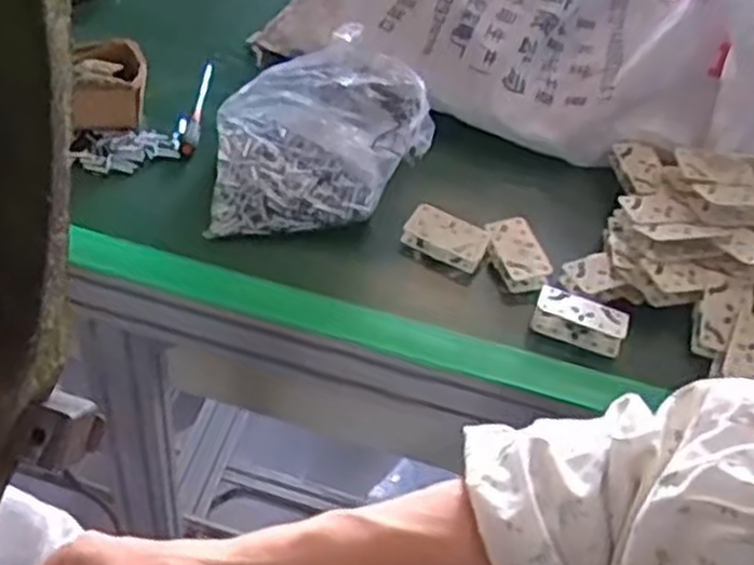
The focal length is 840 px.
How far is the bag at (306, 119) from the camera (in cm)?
87.6
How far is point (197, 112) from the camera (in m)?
0.957
